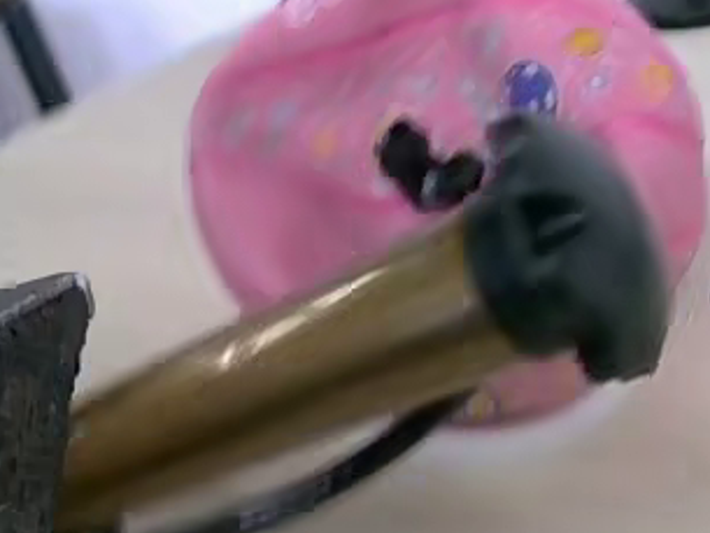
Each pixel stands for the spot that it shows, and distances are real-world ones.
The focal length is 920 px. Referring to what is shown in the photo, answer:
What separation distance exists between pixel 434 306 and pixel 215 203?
0.17 metres

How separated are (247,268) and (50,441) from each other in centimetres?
21.1

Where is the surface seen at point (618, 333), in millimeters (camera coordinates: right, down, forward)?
(44, 11, 157)

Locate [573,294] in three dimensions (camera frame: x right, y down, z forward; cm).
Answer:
(3.6, 0.4, 15.3)

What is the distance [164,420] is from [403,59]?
175mm

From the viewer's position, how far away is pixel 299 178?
1.067 feet

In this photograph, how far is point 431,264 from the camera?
0.17 meters

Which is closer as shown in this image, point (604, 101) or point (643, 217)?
point (643, 217)

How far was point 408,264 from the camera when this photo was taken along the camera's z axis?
0.570 ft

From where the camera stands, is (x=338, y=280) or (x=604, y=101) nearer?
(x=338, y=280)

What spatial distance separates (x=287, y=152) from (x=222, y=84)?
3.8 centimetres

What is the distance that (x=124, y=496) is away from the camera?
8.42 inches

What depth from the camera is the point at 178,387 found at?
201 mm

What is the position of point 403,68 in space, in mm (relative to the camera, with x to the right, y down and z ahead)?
(17, -71, 327)

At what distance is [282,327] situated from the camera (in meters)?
0.19

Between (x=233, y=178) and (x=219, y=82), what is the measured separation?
0.140ft

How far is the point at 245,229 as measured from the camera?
0.31m

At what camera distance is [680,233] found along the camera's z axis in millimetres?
270

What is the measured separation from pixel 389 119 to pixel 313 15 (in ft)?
0.15

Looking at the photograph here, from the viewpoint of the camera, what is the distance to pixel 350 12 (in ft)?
1.06
